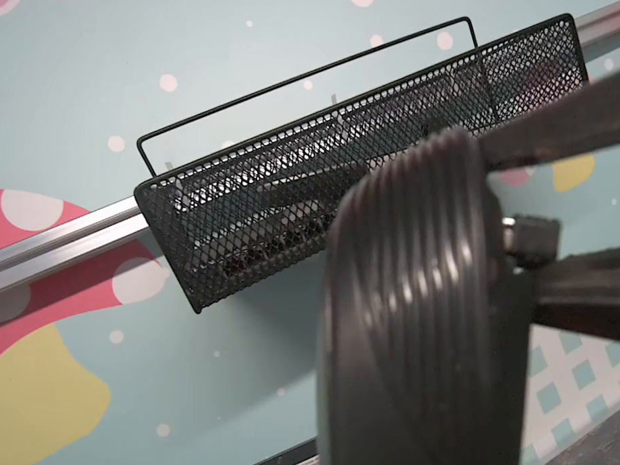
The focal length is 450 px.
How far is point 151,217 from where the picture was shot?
1.008ft

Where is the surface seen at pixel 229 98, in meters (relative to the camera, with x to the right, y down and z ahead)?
(-0.076, -0.127, 0.514)

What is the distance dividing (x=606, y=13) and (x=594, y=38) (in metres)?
0.033

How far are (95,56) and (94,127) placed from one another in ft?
0.209

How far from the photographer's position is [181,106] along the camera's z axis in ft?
1.670

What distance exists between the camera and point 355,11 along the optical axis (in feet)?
1.773

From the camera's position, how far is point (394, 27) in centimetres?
54.3

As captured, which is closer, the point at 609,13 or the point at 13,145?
the point at 13,145

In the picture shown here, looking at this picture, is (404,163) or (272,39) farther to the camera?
(272,39)

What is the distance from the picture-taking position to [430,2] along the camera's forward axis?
550mm

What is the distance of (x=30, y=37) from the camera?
1.638 feet

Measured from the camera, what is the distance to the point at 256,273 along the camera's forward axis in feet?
1.059

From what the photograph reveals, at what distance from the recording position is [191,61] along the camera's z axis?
514mm

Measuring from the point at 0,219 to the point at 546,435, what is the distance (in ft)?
2.053

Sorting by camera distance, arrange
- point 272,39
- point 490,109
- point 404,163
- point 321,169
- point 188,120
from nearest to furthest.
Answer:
point 404,163 → point 321,169 → point 490,109 → point 188,120 → point 272,39

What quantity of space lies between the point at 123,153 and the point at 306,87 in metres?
0.191

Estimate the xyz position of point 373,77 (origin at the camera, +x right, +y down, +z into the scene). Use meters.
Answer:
(0.077, -0.160, 0.517)

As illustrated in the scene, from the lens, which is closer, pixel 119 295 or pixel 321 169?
pixel 321 169

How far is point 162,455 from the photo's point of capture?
46.7 centimetres

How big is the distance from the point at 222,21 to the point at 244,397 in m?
0.367

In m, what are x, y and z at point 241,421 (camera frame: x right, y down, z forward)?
(-0.067, 0.185, 0.478)

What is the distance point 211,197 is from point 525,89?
26.0 centimetres

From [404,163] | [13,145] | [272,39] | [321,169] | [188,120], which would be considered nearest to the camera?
[404,163]
